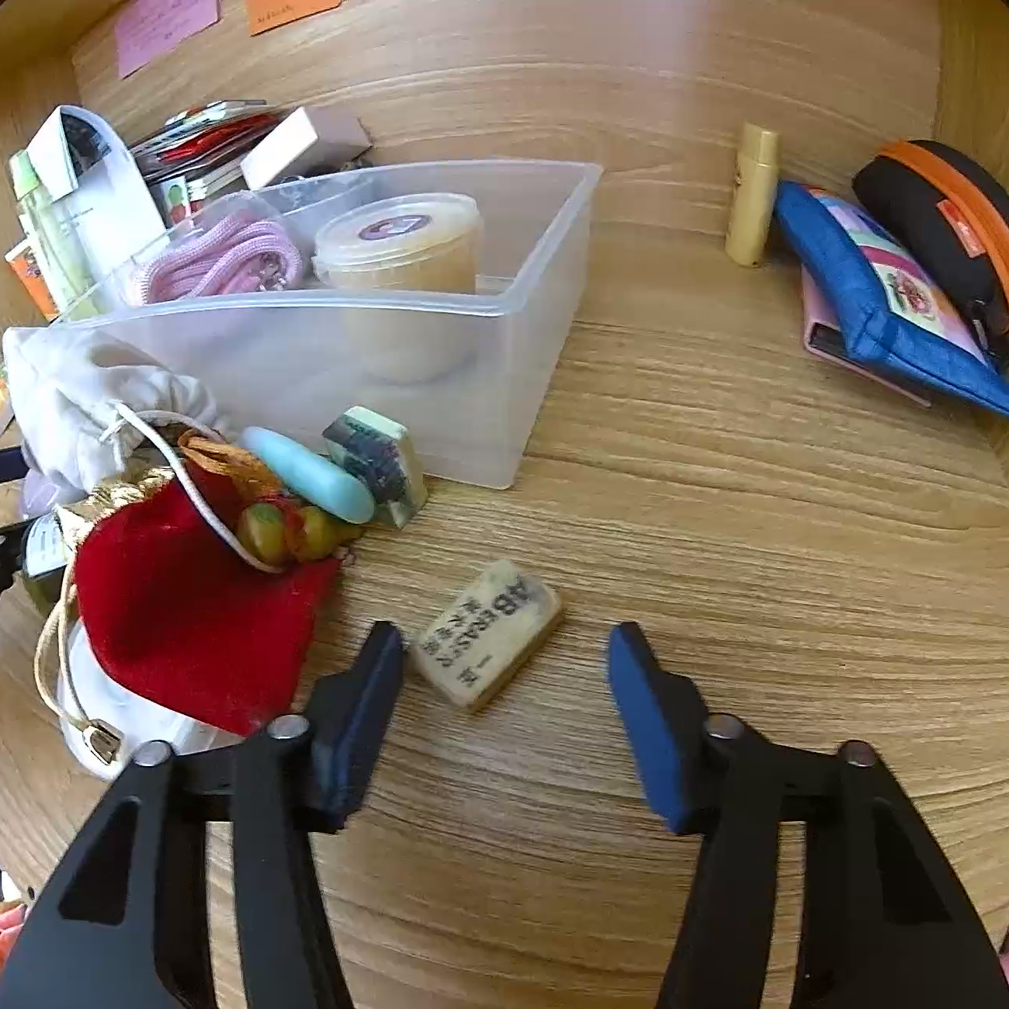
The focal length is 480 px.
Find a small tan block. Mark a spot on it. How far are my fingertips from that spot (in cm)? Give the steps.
Where the fingertips would meet: pixel (505, 648), depth ≈ 12.9 cm
Small tan block: pixel (507, 611), depth ≈ 12.8 cm
Ahead = object depth - fingertip depth = 12.8 - 12.9 = -0.1 cm
Right of the fingertips ≈ 0.1 cm
Down from the fingertips ≈ -1.1 cm
Total distance = √(ahead² + right² + down²) = √((-0.1)² + 0.1² + (-1.1)²) = 1.1 cm
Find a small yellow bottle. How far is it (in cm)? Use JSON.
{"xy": [757, 152], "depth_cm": 19.5}
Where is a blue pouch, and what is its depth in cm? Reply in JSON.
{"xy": [865, 296], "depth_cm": 14.2}
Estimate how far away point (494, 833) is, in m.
0.099
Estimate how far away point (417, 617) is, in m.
0.137
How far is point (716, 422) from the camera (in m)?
0.177
